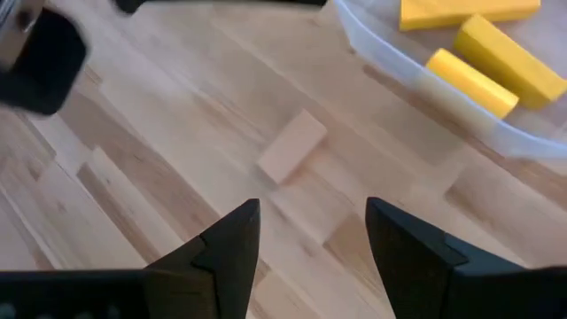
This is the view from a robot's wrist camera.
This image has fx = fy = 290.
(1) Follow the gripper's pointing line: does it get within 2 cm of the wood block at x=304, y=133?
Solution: yep
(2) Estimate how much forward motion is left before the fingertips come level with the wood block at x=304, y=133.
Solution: about 13.6 cm
